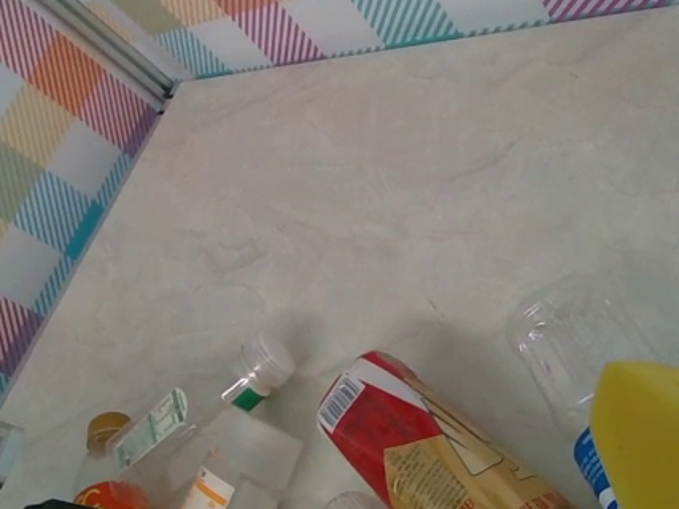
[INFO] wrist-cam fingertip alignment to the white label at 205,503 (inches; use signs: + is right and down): [-2, +12]
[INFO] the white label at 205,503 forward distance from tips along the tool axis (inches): 8
